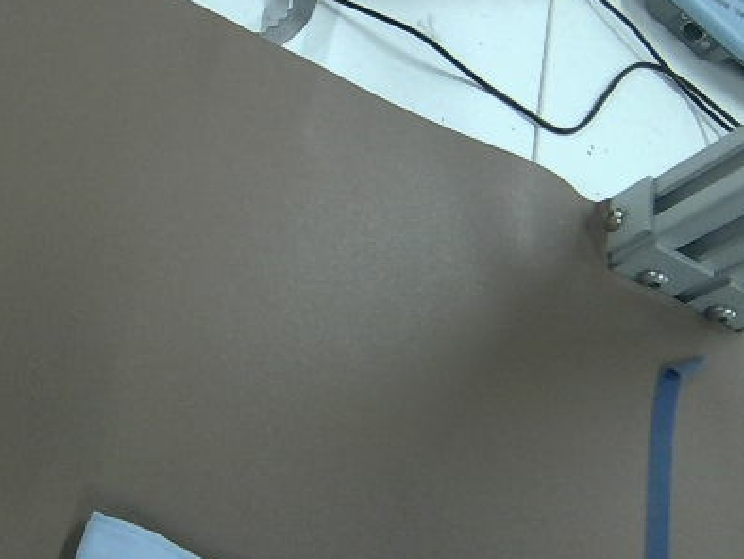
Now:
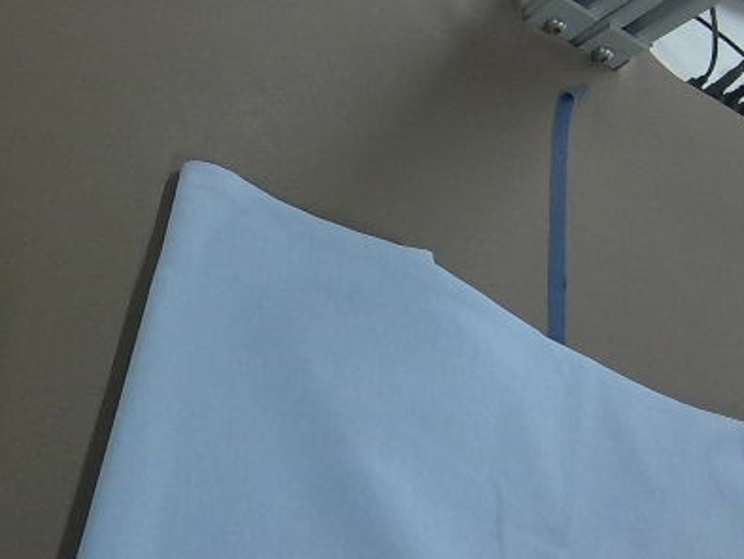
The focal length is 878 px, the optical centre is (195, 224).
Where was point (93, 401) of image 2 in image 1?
out of view
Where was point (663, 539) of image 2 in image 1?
out of view
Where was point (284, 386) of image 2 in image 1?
out of view
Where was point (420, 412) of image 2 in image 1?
out of view
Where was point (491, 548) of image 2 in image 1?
out of view
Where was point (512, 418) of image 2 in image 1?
out of view
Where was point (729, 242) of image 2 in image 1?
out of view
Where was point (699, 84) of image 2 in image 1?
out of view
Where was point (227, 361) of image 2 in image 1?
out of view
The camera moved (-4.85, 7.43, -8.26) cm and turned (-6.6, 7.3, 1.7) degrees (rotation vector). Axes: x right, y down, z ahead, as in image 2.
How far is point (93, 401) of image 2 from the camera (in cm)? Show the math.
In image 1: out of view, so can't triangulate
Estimated depth ≈ 27.3 cm
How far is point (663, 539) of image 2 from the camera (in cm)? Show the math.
In image 1: out of view, so can't triangulate
Estimated depth ≈ 36.1 cm
